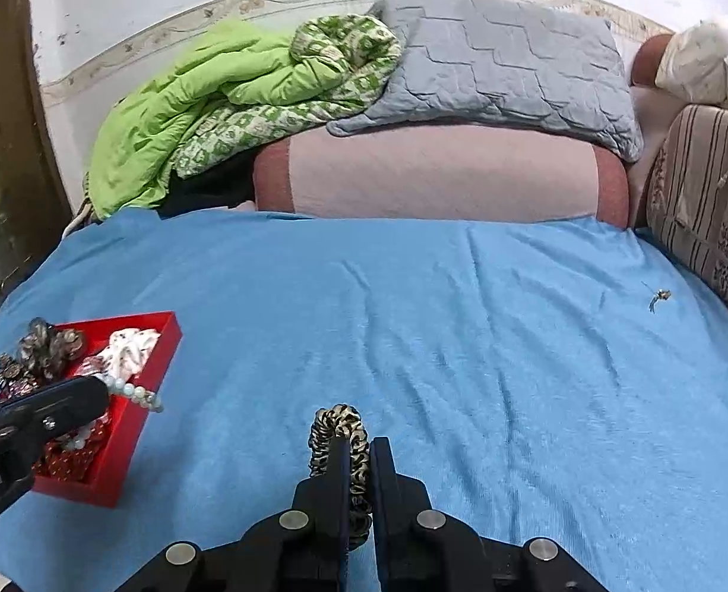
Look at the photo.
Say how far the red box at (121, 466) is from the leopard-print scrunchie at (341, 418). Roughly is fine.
10 in
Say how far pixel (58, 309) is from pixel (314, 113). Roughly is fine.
23 in
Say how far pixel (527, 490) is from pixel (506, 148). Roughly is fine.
24 in
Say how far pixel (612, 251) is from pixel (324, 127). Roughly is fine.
23 in
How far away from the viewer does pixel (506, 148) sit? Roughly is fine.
25 in
